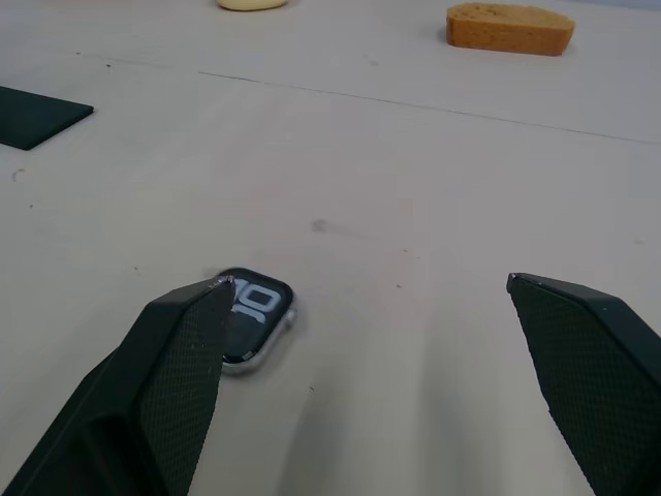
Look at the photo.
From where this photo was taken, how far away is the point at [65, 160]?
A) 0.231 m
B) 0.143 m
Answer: A
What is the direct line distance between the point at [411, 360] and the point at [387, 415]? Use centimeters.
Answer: 2.2 cm
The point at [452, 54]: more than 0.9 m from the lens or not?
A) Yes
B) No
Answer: B
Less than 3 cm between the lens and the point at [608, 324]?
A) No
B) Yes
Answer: A
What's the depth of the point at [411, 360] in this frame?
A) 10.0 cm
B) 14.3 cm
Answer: B
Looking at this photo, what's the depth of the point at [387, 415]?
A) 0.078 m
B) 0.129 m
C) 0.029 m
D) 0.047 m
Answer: B
